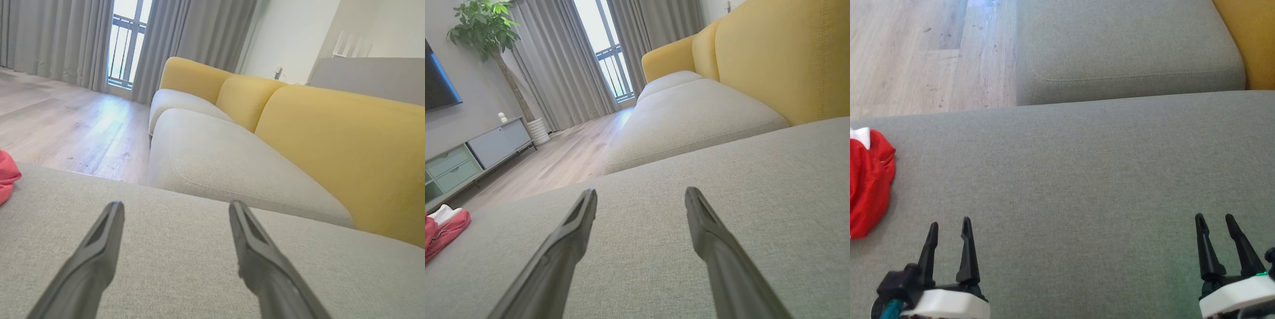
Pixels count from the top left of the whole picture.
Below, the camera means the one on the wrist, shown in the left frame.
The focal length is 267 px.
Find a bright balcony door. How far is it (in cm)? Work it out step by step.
Position in the image: (126, 34)
Edges: (111, 27), (144, 35)
Apparent span = √((144 − 111)² + (35 − 27)²) = 34 px
Actual span ≈ 43.2 cm
Depth = focal length × actual span ÷ apparent span = 267 × 43.2 ÷ 34 = 339.2 cm
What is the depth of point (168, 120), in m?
1.28
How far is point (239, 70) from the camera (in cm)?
334.6
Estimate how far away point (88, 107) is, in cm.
256.8
